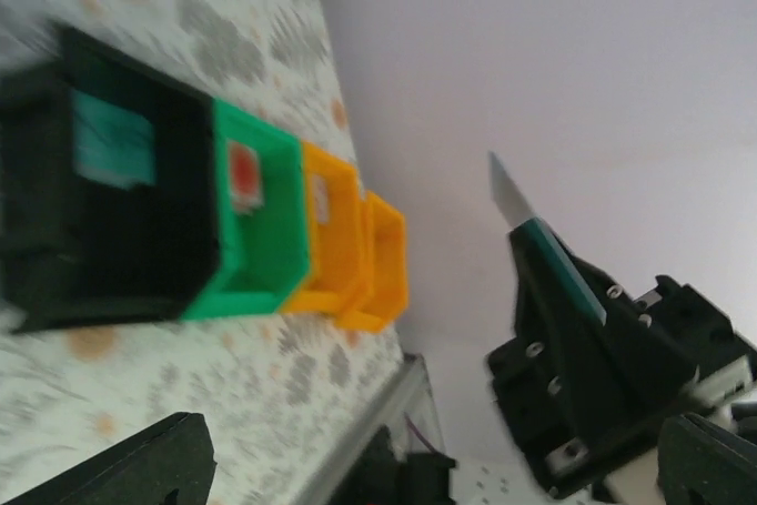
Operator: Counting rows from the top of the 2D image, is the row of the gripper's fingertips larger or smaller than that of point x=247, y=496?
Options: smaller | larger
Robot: smaller
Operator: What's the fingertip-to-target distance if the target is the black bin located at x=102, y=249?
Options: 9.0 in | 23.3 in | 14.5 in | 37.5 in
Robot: 14.5 in
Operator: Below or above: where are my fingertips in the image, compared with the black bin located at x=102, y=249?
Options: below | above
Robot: below
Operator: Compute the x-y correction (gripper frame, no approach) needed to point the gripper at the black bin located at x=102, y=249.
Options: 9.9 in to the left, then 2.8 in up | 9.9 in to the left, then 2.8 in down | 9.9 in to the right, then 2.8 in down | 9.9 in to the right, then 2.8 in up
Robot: 9.9 in to the left, then 2.8 in down
